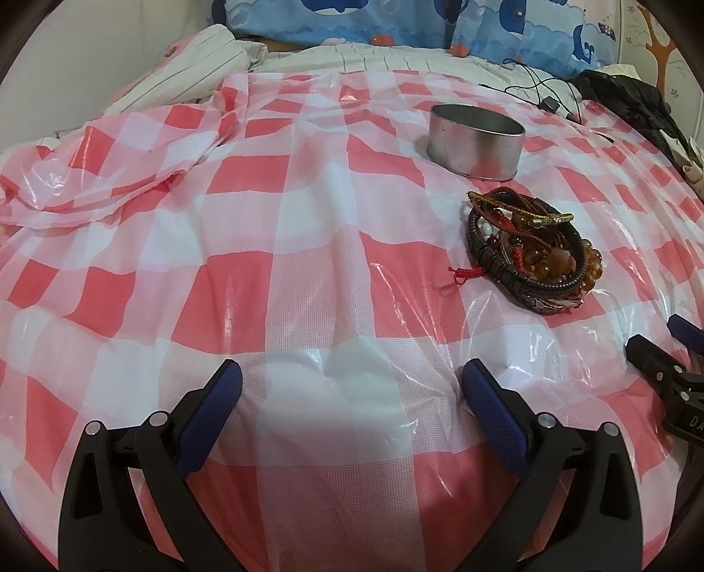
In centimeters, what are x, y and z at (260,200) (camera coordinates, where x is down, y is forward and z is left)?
(-5.6, 16.4, 5.8)

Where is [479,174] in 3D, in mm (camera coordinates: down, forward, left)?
(-102, 211, -117)

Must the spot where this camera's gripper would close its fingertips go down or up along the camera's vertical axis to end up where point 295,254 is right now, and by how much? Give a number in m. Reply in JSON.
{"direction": "up", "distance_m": 0.052}

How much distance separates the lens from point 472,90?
15.75 inches

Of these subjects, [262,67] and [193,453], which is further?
[262,67]

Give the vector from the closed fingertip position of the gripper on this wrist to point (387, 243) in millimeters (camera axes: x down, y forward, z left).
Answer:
(-58, 10, -20)

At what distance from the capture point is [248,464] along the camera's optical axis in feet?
0.275

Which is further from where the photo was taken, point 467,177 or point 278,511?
point 467,177

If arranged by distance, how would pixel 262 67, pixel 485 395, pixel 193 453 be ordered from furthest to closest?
pixel 262 67 > pixel 485 395 > pixel 193 453

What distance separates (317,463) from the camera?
0.084m

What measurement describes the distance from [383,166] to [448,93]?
0.370 m

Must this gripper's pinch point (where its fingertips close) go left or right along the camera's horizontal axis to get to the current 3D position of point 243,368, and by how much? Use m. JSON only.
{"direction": "left", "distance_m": 0.046}

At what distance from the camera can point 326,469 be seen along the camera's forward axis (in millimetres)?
82

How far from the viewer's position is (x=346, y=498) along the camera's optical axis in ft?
0.247

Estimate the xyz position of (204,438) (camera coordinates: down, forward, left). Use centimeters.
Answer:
(5.1, 7.1, 4.9)

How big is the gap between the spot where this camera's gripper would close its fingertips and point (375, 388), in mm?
33

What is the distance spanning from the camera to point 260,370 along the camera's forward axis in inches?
4.24

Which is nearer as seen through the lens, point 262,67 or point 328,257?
point 328,257

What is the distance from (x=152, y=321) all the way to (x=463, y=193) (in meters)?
0.224

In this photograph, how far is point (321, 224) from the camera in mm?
150

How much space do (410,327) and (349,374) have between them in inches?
1.30

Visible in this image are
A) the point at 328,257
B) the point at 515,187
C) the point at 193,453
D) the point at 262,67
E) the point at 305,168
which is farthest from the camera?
the point at 262,67

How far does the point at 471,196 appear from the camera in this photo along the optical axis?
0.494 feet

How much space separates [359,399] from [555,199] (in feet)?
0.744

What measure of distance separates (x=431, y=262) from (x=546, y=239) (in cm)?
7.7

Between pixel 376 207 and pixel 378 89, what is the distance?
15.46 inches

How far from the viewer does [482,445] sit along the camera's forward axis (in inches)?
3.29
